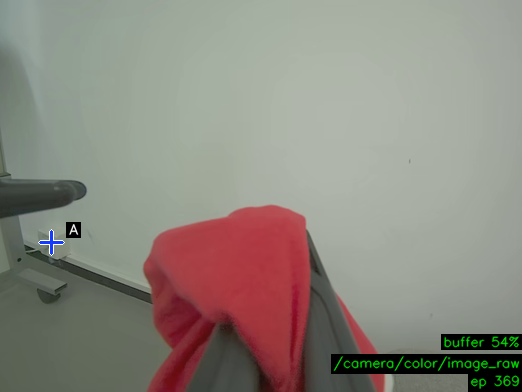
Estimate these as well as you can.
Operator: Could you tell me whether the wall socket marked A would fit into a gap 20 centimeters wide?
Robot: Yep
